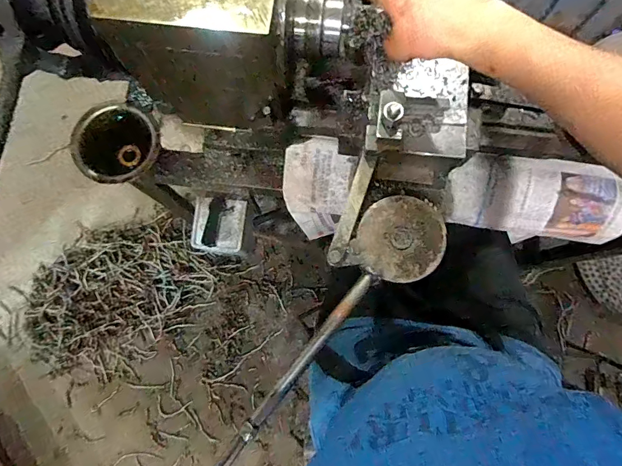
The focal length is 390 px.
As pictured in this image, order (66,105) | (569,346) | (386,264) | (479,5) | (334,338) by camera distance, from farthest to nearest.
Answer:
1. (66,105)
2. (569,346)
3. (334,338)
4. (386,264)
5. (479,5)

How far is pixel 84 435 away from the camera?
123.0 cm

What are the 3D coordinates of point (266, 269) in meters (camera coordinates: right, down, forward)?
(-0.151, 0.124, 1.319)

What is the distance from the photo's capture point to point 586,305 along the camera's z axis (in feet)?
4.244

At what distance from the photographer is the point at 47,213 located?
1.422 m

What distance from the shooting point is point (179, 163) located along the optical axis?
656mm

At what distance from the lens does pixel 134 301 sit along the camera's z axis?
1.245m

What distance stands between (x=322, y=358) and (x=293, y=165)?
1.020 ft

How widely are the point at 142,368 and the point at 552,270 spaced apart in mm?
1398

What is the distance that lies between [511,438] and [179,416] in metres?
1.226

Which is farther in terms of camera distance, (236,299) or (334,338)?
(236,299)

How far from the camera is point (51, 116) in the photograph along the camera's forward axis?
1.402 metres

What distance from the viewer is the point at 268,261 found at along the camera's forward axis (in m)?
1.319

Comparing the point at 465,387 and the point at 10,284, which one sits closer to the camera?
the point at 465,387

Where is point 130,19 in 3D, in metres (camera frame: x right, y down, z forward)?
(-0.168, -0.198, 0.361)

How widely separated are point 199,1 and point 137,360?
1.202 m

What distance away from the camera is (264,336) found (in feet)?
4.274

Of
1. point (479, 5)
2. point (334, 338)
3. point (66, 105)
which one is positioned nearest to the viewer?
point (479, 5)

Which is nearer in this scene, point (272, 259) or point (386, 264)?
point (386, 264)

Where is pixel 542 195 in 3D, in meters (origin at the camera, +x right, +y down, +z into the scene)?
(0.355, -0.058, 0.598)

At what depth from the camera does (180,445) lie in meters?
1.247

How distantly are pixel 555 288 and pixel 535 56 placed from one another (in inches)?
48.85

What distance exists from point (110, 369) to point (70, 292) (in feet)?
0.934
